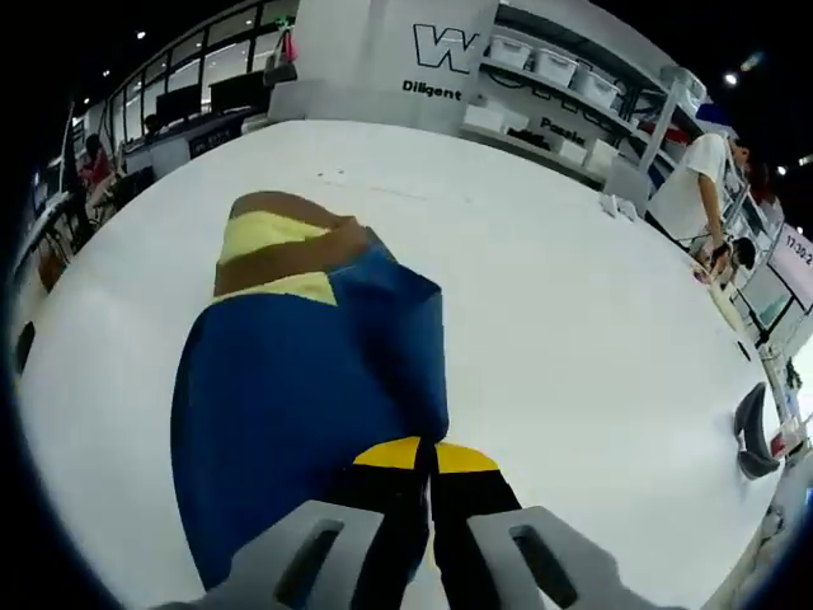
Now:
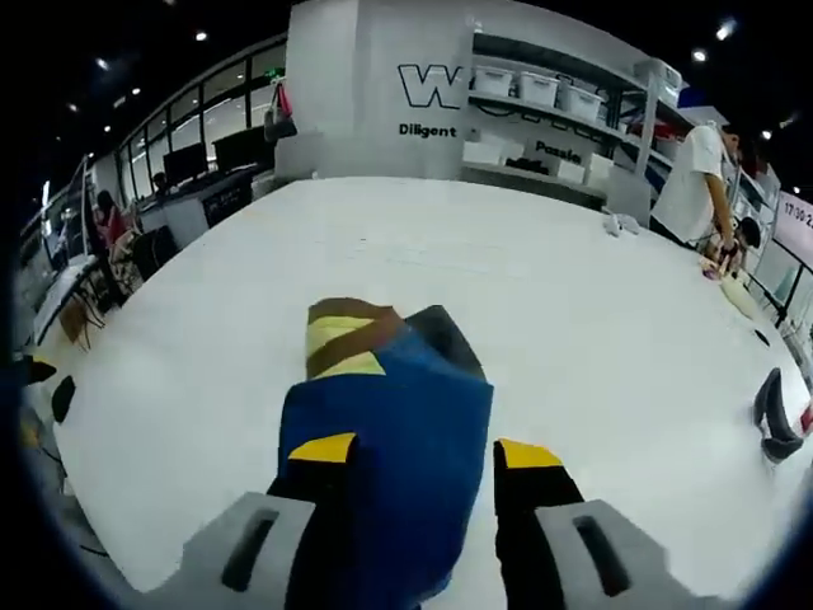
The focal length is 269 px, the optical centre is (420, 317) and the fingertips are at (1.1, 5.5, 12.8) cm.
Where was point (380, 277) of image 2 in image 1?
[352, 208]
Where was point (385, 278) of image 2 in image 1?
[358, 210]
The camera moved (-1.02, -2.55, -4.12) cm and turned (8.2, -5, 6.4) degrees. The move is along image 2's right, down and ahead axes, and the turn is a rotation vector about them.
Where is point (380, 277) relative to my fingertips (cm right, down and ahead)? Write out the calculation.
Same point in image 1: (352, 208)
Lens distortion: too large to triangulate
Depth by eye ≈ 36.3 cm
Right of the camera ≈ -5.6 cm
Down from the camera ≈ -5.5 cm
Offset = (right, down, depth) - fingertips = (-5.6, -5.5, 36.3) - (1.1, 5.5, 12.8) = (-6.7, -11.0, 23.5) cm
Between the fingers? no
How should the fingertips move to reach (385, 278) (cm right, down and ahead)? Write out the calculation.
Same point in image 1: (358, 210)
Lens distortion: too large to triangulate
Depth by eye ≈ 36.2 cm
Right of the camera = (x - centre x) * depth / focal length = (385 - 420) * 36.2 / 269 = -4.7 cm
Down from the camera = (y - centre y) * depth / focal length = (278 - 317) * 36.2 / 269 = -5.2 cm
Offset = (right, down, depth) - fingertips = (-4.7, -5.2, 36.2) - (1.1, 5.5, 12.8) = (-5.8, -10.7, 23.4) cm
Between the fingers? no
